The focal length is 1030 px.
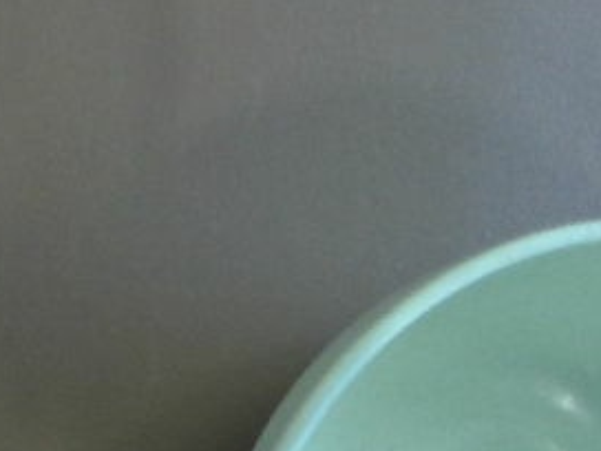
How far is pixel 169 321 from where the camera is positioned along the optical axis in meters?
0.201

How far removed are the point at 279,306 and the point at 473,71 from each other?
6.4cm

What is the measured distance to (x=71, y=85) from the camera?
0.194m

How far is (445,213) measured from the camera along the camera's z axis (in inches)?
8.55

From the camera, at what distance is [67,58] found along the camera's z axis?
0.634 ft

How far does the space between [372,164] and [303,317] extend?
0.111 ft

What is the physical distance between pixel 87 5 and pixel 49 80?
16 mm

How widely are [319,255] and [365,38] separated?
45 millimetres

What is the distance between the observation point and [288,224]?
20.7 cm

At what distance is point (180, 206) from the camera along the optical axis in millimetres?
201

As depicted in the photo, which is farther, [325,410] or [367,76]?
[367,76]

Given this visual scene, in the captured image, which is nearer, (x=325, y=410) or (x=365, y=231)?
(x=325, y=410)

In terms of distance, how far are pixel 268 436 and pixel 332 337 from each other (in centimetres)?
2.8

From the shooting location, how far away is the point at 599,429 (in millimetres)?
208

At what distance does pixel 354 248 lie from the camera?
211 mm

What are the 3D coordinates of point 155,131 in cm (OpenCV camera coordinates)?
(-2.8, -1.8, 19.9)

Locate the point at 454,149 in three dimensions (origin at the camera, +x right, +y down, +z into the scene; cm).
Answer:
(3.2, -1.6, 21.7)

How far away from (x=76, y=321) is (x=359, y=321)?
5.4cm

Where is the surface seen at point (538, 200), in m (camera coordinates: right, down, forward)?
(0.049, -0.006, 0.223)

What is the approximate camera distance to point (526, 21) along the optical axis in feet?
0.726

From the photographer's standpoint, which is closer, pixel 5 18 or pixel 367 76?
pixel 5 18
